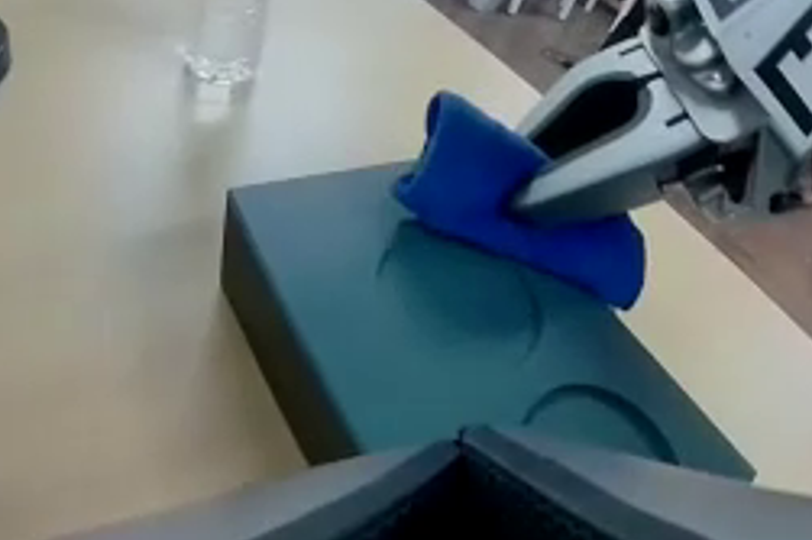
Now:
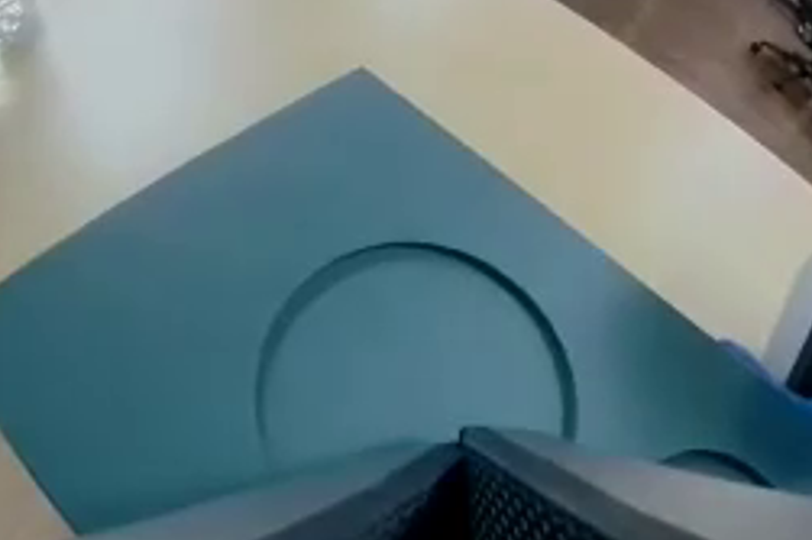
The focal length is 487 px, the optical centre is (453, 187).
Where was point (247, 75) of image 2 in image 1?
[379, 153]
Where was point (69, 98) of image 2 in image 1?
[264, 132]
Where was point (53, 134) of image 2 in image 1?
[250, 148]
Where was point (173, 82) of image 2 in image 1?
[331, 143]
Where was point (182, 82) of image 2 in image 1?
[337, 145]
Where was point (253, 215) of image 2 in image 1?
[384, 199]
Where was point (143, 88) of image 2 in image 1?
[312, 141]
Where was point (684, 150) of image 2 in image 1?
[687, 282]
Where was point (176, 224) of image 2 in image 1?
[345, 190]
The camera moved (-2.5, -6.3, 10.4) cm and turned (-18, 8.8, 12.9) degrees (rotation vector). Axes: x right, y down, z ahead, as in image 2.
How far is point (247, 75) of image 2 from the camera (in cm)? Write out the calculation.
In image 1: (379, 153)
Lens distortion: too large to triangulate
Depth ≈ 24.9 cm
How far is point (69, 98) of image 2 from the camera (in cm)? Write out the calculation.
In image 1: (264, 132)
Lens distortion: too large to triangulate
Depth ≈ 20.2 cm
